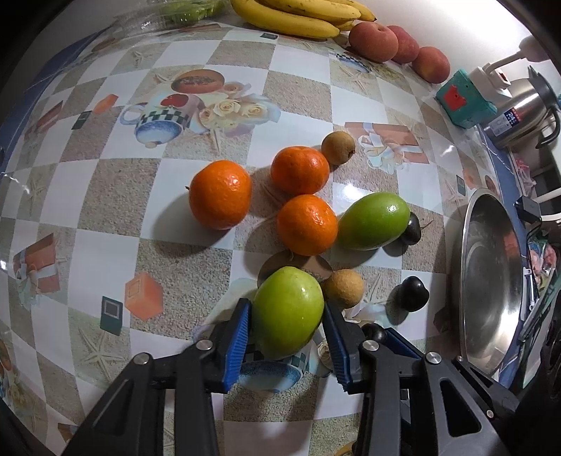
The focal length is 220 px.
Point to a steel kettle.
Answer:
(528, 107)

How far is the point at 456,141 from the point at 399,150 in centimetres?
16.1

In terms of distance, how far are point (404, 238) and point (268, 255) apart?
4.15 inches

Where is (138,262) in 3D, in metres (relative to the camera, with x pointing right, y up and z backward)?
(-0.096, -0.021, -0.122)

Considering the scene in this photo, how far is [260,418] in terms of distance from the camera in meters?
0.109

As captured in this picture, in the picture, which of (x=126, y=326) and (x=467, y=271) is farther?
(x=467, y=271)

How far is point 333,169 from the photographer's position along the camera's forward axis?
0.167 metres

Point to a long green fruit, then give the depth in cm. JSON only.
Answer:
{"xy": [374, 220], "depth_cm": 12.7}

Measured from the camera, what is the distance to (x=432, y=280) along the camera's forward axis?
16.2 centimetres

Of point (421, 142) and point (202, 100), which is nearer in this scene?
point (202, 100)

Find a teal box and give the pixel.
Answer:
[464, 99]

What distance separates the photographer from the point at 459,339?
120 mm

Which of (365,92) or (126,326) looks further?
(365,92)

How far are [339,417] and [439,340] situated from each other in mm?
124

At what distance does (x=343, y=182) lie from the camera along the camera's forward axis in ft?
0.544

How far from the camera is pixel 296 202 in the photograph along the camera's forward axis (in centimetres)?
12.2

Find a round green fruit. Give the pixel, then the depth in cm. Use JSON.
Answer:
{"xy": [288, 318], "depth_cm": 9.9}

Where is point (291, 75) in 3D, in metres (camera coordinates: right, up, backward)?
(0.011, 0.161, -0.187)

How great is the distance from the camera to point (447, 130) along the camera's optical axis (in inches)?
9.08

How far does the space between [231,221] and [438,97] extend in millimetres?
404

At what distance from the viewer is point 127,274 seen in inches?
4.65
